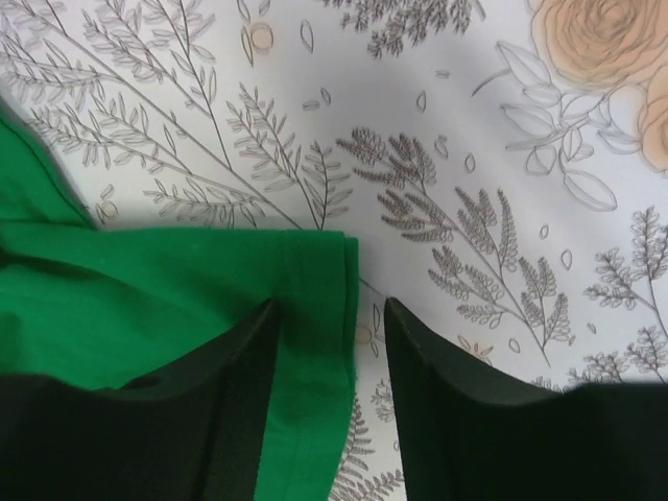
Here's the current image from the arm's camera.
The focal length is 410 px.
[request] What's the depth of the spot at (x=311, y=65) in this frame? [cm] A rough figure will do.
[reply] 13
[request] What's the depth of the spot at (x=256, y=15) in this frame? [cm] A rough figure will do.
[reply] 12
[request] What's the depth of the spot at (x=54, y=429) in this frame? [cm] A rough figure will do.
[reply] 4
